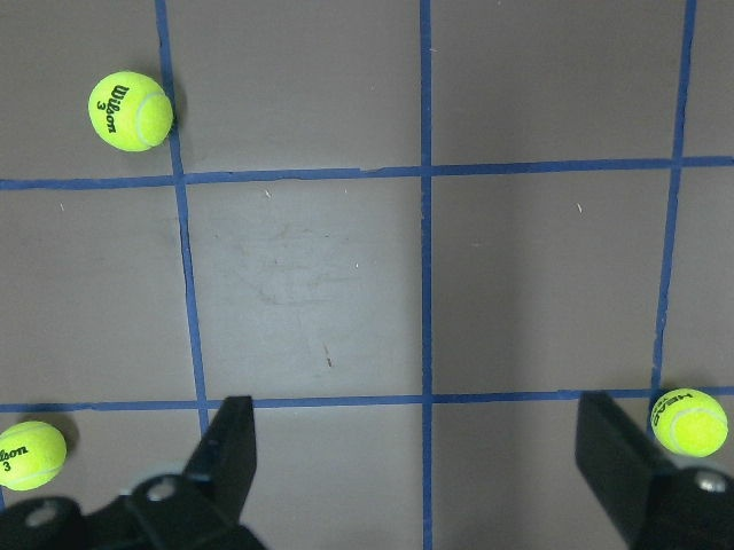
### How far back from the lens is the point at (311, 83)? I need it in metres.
0.497 metres

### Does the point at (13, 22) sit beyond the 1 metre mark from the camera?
No

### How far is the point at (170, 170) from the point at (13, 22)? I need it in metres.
0.189 metres

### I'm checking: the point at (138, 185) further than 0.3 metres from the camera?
Yes

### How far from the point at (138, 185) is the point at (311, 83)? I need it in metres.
0.194 metres

